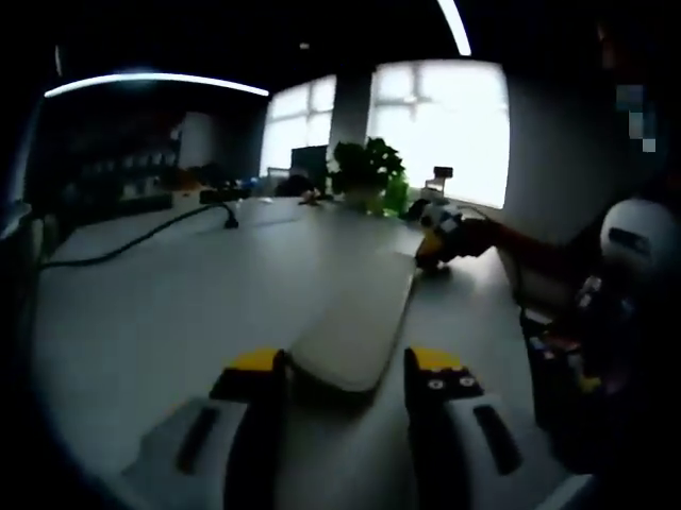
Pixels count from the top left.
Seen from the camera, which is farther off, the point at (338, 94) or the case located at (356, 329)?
The point at (338, 94).
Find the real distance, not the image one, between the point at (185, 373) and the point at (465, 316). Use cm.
About 26.9 centimetres.
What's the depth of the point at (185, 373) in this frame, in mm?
About 105 millimetres.
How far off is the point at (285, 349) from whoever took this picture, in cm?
About 15.4 centimetres.
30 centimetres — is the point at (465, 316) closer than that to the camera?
Yes.
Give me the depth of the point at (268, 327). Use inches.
About 6.9 inches.
